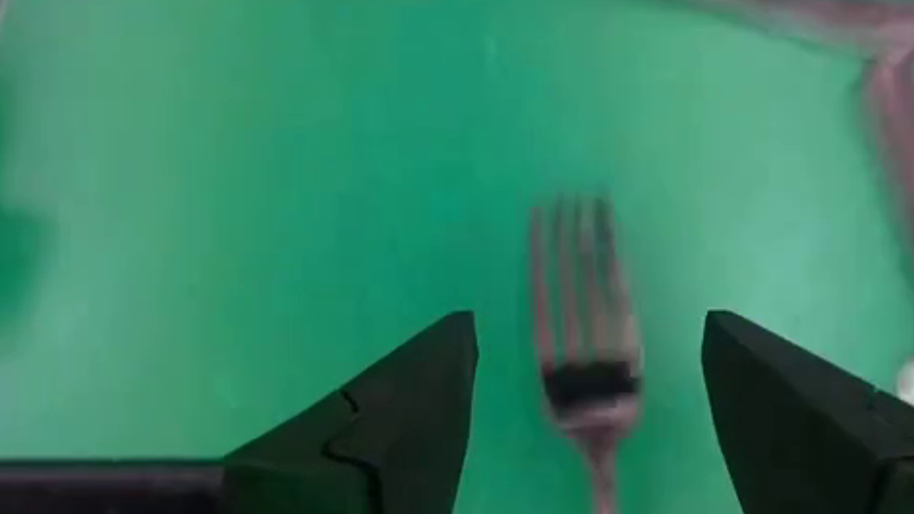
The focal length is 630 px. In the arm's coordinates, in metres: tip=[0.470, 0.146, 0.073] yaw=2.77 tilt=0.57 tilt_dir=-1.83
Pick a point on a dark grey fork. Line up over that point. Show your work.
Dark grey fork: at (584, 346)
Where the gripper would land: (578, 347)
Offset right in the picture ≈ 0.002 m
Offset up in the picture ≈ 0.001 m
Picture right, in the arm's axes = (cos(yaw), sin(yaw)) = (cos(2.77), sin(2.77)) = (-0.932, 0.363)
Picture up, in the arm's axes = (-sin(yaw), cos(yaw)) = (-0.363, -0.932)
Move = offset right × picture right + offset up × picture up = 0.002 × (-0.932, 0.363) + 0.001 × (-0.363, -0.932) = (-0.002, 0.000) m
New position = tip + move = (0.470, 0.146) + (-0.002, 0.000) = (0.468, 0.146) m
Length of the move = √((-0.002)² + 0.000²) = 0.002 m
Lined up before moving (within 0.02 m)? 0.002 < 0.02, so yes
